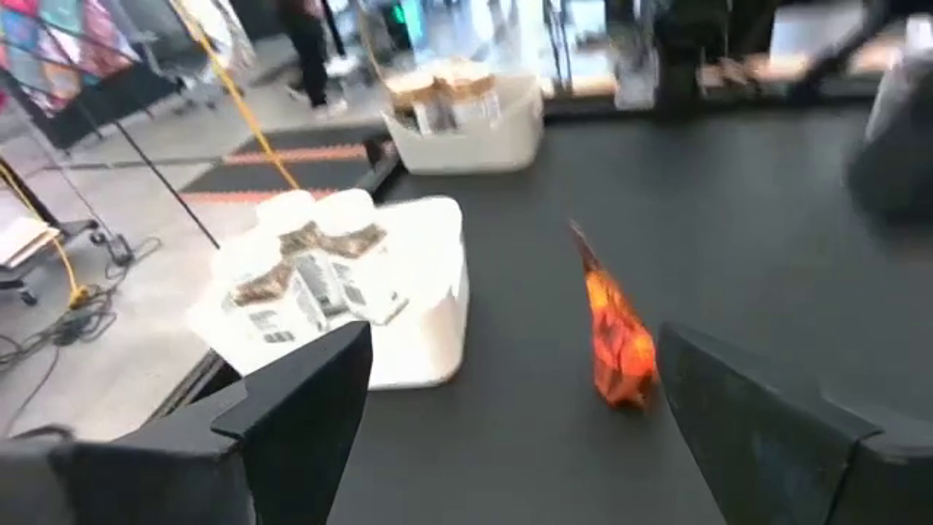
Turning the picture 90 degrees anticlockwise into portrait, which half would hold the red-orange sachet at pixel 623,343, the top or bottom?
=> Top
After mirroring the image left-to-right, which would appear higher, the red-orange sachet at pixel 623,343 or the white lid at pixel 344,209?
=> The white lid
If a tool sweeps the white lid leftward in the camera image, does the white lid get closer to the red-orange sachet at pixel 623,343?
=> No
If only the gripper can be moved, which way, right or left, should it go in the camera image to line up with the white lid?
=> Left
